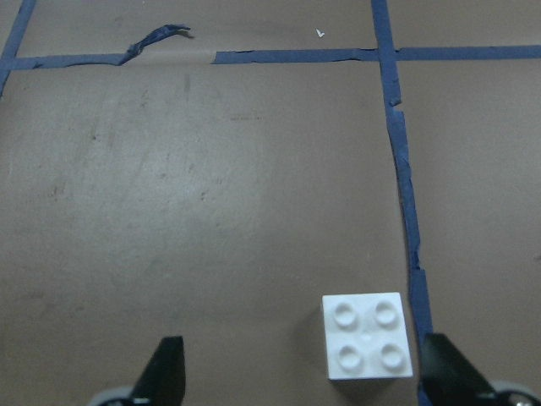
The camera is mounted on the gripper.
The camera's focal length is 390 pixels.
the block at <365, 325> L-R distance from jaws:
right by 2.5 cm
